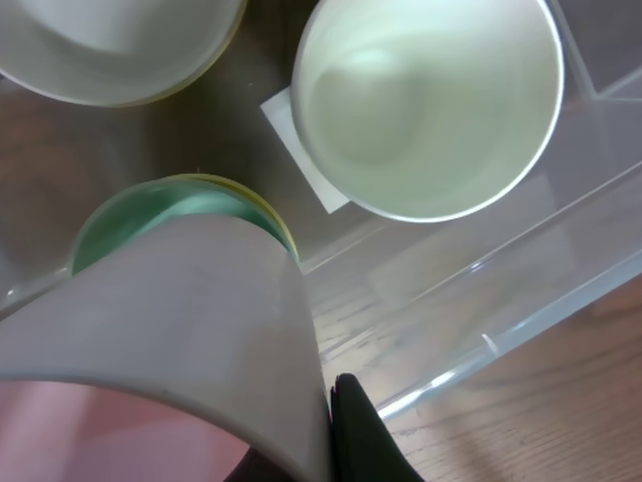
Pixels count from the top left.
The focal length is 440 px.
<question>In this image, is point (551, 412) over 20 inches away from the camera? Write 1 for yes and 0 for no.</question>
<answer>0</answer>
<question>Which of these is closer to the viewer: point (430, 245) or point (147, 73)?</question>
<answer>Point (147, 73) is closest.</answer>
<question>Range to point (639, 323) (inches)?</question>
<answer>Around 11.5 inches.</answer>
<question>For point (553, 107) and point (431, 440), which is farther from the camera?</question>
<answer>Point (431, 440) is further.</answer>
<question>What distance separates point (460, 24) from the camera (inches)?</question>
<answer>5.7 inches, roughly.</answer>
<question>Tell me how far it is between point (553, 107) and point (430, 245). I need it in inches.</question>
<answer>They're about 5.8 inches apart.</answer>
<question>Determine the distance from point (431, 440) to point (639, 323). I need it in inches.</question>
<answer>My estimate is 6.3 inches.</answer>
